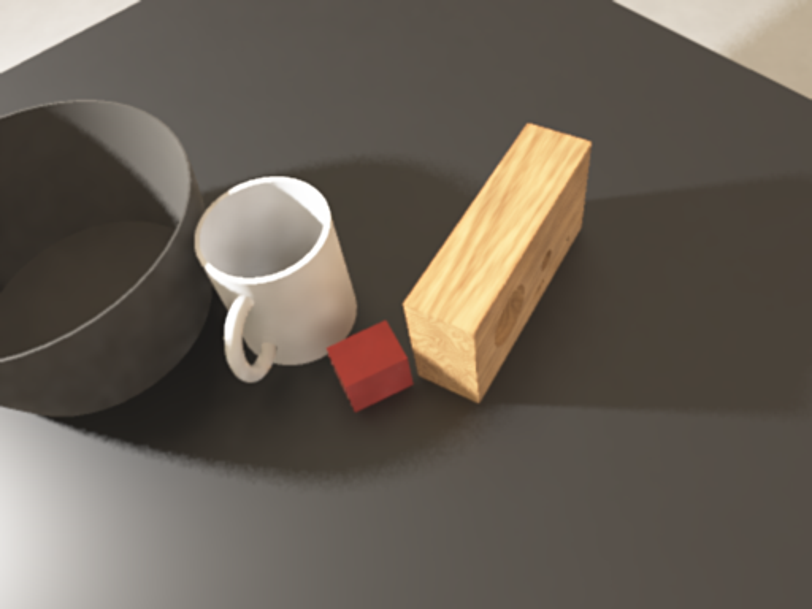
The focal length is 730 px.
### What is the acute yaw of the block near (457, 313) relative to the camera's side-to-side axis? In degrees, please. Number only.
59

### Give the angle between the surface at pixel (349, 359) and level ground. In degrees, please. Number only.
0

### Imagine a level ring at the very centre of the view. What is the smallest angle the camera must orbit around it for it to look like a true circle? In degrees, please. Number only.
35

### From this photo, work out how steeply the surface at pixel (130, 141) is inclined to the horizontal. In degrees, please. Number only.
82

